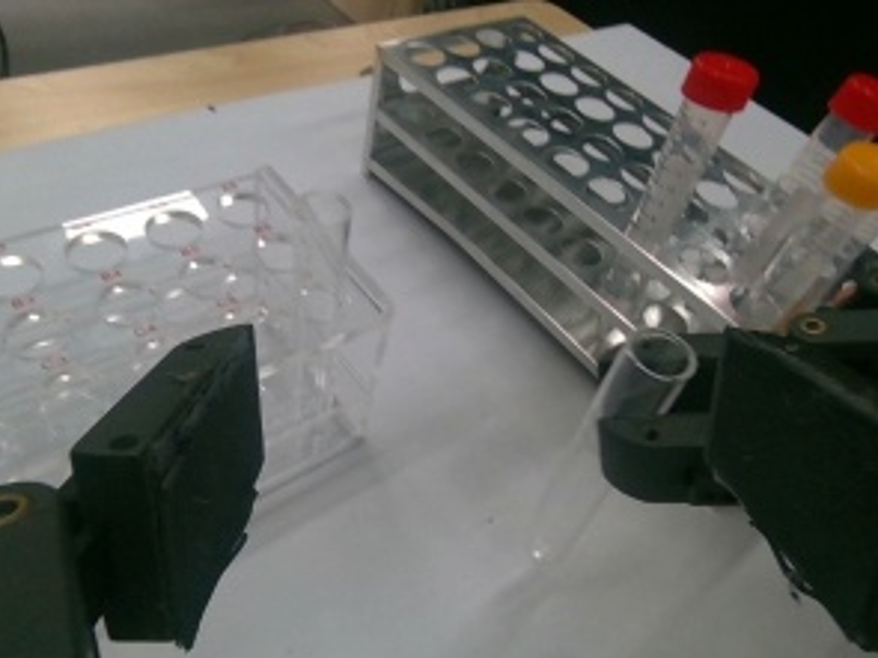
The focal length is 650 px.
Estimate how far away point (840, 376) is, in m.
0.075
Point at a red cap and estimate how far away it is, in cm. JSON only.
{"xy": [718, 81], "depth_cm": 19.9}
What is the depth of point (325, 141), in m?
0.373
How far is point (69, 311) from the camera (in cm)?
17.6
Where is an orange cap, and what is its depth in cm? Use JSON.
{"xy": [867, 171], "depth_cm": 19.3}
